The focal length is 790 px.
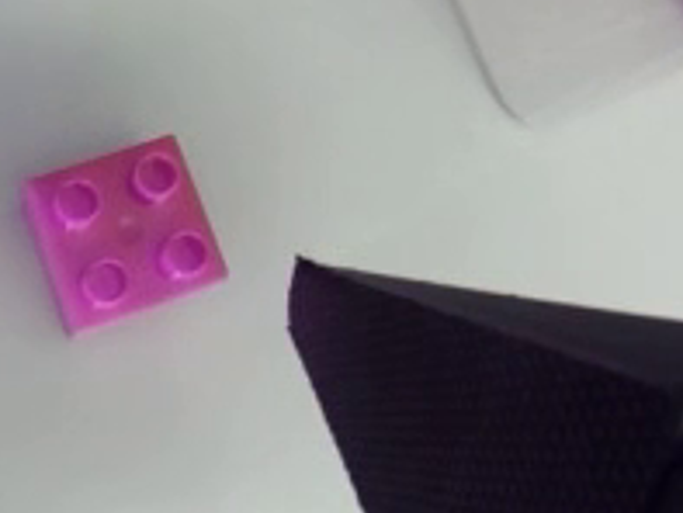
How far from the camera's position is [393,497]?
9.0cm

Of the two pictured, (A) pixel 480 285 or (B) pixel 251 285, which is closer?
(B) pixel 251 285

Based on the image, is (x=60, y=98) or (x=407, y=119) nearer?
(x=60, y=98)

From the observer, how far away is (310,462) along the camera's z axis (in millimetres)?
176

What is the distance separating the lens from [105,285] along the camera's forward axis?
0.469 feet

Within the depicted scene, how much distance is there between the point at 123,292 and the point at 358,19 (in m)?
0.10

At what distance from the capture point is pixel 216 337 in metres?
0.17

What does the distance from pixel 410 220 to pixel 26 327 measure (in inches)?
3.71

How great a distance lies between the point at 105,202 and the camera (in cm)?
14.5

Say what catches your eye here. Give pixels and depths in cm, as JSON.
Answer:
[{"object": "pink brick", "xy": [130, 233], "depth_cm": 14.7}]

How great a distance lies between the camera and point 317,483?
0.576 feet

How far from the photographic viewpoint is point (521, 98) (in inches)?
8.50

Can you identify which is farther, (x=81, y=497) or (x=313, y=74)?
(x=313, y=74)

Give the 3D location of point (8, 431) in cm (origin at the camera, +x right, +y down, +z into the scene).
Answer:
(-6.5, 3.8, 14.9)

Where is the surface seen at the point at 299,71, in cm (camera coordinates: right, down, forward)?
(-1.0, -4.5, 18.9)

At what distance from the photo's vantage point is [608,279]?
22.0 cm

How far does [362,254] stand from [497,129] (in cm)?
5.5
